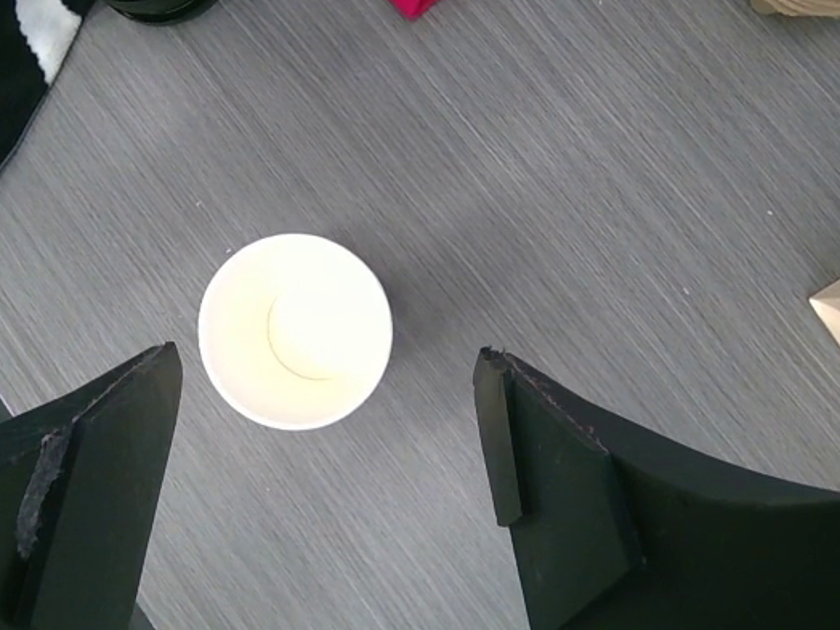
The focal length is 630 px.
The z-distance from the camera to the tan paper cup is 37.5 cm.
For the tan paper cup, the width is 8.7 cm.
